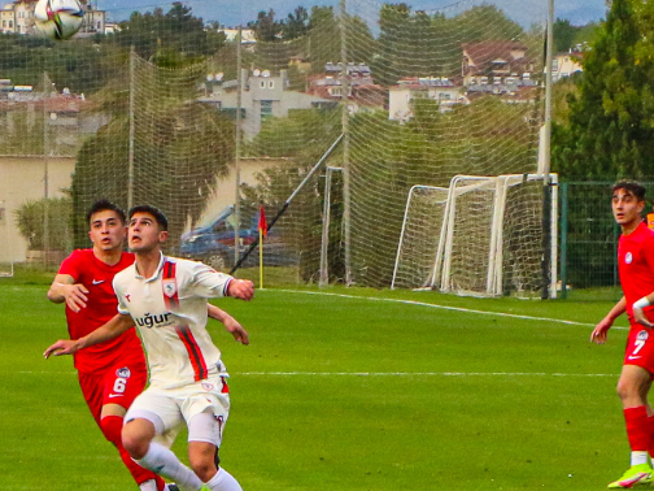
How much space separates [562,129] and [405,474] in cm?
3069

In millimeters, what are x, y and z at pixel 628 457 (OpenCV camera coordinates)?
(2178, 1534, 10993)

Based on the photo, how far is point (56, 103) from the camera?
41.0m

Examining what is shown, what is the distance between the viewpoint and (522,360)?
58.4 feet

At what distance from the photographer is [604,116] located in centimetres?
3979

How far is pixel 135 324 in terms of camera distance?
833 centimetres

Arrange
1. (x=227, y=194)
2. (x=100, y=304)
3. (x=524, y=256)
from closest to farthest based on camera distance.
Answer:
(x=100, y=304)
(x=524, y=256)
(x=227, y=194)

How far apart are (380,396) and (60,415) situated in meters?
3.18

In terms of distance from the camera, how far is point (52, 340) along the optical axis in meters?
19.8

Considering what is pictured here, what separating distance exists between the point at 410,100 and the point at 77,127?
11356 mm

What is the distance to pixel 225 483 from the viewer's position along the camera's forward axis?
25.2 feet

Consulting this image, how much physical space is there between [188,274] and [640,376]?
11.4ft

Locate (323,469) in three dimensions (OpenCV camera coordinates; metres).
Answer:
(-0.02, 1.53, 10.32)

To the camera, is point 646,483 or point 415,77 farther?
point 415,77

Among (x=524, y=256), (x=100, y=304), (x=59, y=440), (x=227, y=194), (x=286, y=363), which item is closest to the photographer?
(x=100, y=304)

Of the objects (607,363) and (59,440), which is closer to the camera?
(59,440)

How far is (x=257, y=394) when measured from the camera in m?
14.4

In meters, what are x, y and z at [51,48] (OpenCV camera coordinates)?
(-7.80, -5.56, 42.34)

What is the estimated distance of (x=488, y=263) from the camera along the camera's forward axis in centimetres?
2962

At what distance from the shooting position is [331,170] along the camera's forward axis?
32.2m

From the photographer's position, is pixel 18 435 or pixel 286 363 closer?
pixel 18 435

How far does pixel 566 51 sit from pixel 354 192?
4859cm

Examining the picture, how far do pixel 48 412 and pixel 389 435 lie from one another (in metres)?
3.08
